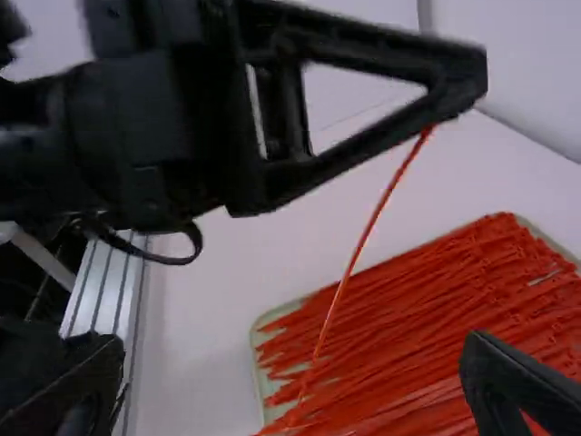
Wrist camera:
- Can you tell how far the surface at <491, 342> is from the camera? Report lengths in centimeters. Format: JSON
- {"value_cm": 8.2}
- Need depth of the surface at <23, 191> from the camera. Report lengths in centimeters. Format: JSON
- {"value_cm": 12.9}
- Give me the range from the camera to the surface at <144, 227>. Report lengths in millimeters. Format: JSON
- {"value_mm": 100}
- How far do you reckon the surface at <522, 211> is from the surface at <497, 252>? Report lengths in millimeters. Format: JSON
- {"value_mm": 87}
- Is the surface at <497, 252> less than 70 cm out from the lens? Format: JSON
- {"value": true}
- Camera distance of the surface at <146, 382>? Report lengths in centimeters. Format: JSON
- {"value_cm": 45.1}
